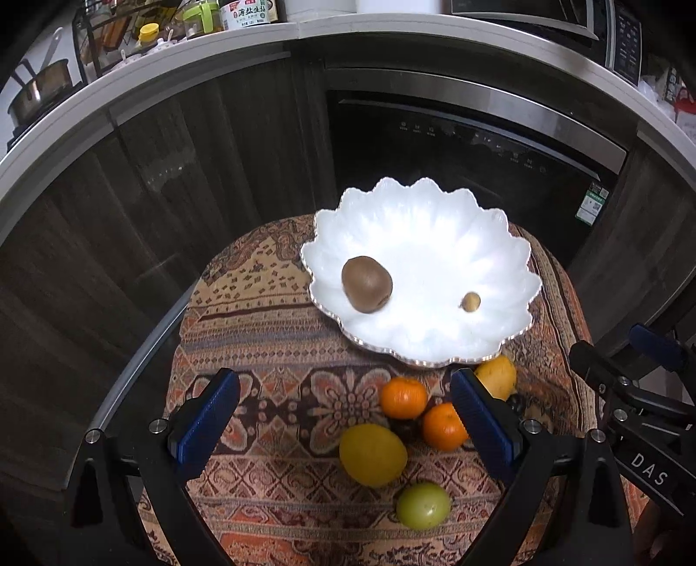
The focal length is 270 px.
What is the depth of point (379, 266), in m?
0.301
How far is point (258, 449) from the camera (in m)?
0.231
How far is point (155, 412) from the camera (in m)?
0.421
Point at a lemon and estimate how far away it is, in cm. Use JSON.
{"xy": [370, 453], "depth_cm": 18.9}
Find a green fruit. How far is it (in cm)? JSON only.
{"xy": [424, 506], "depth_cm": 16.2}
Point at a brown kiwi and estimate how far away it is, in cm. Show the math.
Location: (368, 285)
Edge pixels: (354, 257), (379, 308)
Apparent span = √((379 − 354)² + (308 − 257)²) = 57 px
Actual span ≈ 6.3 cm
Distance from the camera = focal length × actual span ÷ apparent span = 270 × 6.3 ÷ 57 = 29.8 cm
